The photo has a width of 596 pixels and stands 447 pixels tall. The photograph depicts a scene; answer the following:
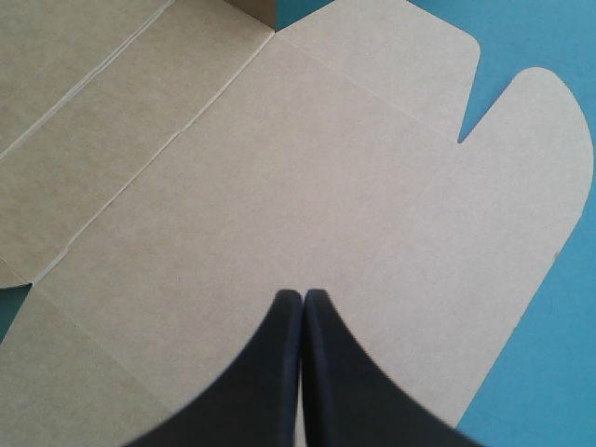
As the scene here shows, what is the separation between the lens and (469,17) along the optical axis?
40.0 centimetres

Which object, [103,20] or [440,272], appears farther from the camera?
[103,20]

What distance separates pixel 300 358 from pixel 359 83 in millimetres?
313

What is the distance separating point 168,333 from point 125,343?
1.14 inches

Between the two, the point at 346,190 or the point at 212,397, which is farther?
the point at 346,190

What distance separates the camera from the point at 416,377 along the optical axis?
0.30 m

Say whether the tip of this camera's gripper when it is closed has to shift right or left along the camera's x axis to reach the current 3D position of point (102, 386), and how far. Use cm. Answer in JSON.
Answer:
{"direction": "left", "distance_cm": 12.8}

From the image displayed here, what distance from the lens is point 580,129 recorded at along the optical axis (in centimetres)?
35.9

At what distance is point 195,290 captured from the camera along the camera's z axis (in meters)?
0.32

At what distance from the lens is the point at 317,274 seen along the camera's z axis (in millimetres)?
324

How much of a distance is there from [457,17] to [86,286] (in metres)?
0.37

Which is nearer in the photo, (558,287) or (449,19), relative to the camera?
(558,287)

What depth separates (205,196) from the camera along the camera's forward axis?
0.35m

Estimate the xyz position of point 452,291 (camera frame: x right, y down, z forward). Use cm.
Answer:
(10.7, 6.1, 31.8)

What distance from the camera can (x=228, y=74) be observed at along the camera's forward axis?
0.39m

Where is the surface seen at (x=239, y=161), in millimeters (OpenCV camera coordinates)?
(-45, -31, 358)

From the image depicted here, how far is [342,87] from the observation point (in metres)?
0.38

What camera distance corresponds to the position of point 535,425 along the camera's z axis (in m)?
0.29

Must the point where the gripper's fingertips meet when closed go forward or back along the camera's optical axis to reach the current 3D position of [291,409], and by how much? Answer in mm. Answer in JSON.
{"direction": "back", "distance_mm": 53}

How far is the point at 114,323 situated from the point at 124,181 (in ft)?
0.35

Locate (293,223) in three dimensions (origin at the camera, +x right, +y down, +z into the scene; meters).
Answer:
(-0.002, 0.016, 0.339)

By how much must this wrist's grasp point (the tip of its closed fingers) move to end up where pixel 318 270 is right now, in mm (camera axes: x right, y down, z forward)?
(14, 16, 203)

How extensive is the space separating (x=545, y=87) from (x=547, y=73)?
0.046ft

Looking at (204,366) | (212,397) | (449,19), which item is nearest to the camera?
(212,397)

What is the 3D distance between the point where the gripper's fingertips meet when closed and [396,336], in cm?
20.5

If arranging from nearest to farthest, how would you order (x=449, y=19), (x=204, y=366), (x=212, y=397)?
(x=212, y=397), (x=204, y=366), (x=449, y=19)

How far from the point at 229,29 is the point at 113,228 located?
197mm
